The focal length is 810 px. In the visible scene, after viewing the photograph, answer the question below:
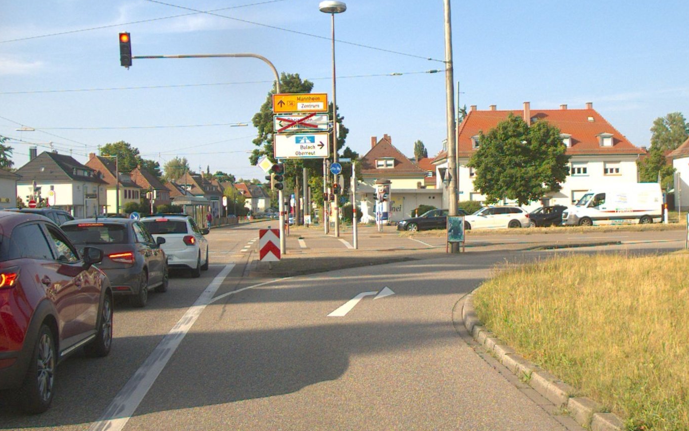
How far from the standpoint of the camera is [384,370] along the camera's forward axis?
795cm

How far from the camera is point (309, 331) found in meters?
10.7

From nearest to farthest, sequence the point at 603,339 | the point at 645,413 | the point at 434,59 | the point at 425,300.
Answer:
the point at 645,413 < the point at 603,339 < the point at 425,300 < the point at 434,59

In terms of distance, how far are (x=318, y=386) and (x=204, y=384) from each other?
3.52 ft

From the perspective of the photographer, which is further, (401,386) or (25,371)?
(401,386)

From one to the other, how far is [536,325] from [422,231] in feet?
109

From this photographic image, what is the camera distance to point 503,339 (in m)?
8.97

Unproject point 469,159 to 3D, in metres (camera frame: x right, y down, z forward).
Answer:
(11.17, -4.76, 72.01)

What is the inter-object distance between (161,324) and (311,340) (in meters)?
2.76

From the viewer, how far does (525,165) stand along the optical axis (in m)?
69.5

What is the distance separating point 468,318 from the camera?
11.7m

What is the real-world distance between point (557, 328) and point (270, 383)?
3280mm

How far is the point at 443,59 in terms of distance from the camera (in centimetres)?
2834

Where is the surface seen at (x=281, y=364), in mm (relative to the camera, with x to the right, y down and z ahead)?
(-639, 1445, 8312)

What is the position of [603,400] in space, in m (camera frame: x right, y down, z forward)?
(1.93, 1.32, 5.98)

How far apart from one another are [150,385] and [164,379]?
223 mm

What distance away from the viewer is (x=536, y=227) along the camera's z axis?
4212 centimetres

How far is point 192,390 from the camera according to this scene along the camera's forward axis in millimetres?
7204

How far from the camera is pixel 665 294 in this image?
12.8 metres

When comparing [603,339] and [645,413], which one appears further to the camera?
[603,339]

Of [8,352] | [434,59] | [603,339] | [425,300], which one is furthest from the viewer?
[434,59]

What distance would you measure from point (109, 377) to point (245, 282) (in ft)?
33.4

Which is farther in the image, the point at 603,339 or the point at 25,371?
the point at 603,339
